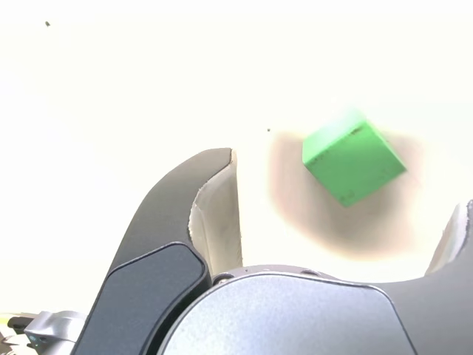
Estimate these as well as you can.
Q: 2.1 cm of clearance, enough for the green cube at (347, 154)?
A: Nope.
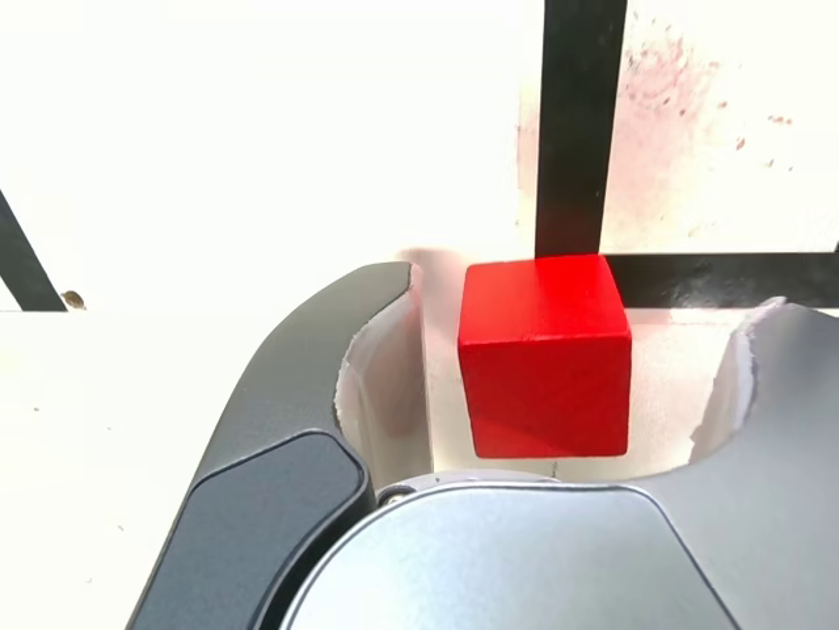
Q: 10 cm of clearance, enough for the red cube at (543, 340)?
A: Yep.
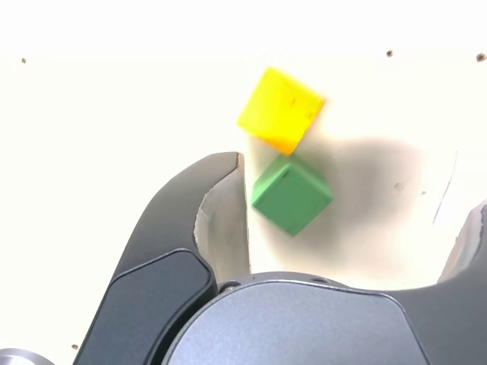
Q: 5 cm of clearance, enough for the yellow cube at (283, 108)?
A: Yep.
